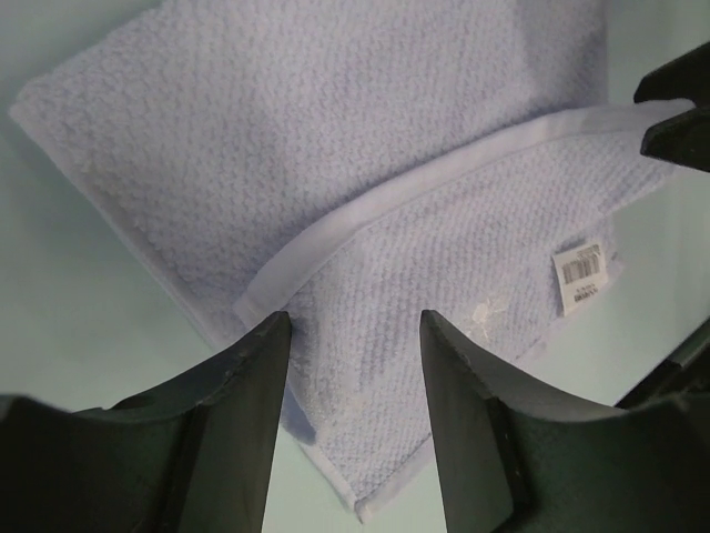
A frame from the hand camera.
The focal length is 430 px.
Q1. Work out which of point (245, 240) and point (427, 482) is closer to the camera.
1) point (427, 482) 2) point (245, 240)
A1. 2)

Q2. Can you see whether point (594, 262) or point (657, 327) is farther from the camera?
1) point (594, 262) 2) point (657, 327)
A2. 2)

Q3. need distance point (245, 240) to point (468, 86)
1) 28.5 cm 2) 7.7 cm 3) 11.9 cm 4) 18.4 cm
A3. 3)

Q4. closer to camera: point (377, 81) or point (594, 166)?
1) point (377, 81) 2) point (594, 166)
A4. 1)

